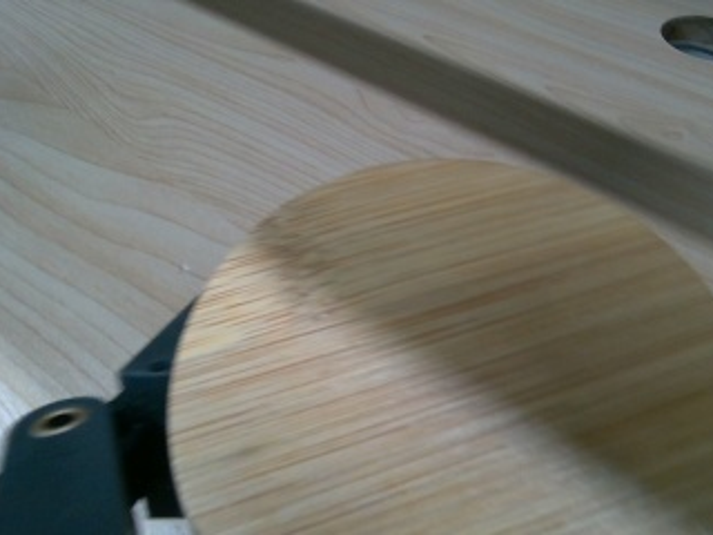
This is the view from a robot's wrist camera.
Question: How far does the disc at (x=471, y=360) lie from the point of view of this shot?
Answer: 6.4 cm

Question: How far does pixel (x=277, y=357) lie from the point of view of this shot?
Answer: 6.7 cm

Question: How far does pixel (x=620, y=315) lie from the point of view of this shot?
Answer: 6.5 cm

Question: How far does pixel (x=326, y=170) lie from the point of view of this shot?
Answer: 23.1 cm

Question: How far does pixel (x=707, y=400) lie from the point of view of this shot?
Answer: 5.9 cm

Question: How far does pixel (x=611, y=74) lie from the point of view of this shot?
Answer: 27.2 cm

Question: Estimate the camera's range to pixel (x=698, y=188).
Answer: 21.4 cm

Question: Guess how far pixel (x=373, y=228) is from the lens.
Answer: 7.6 cm

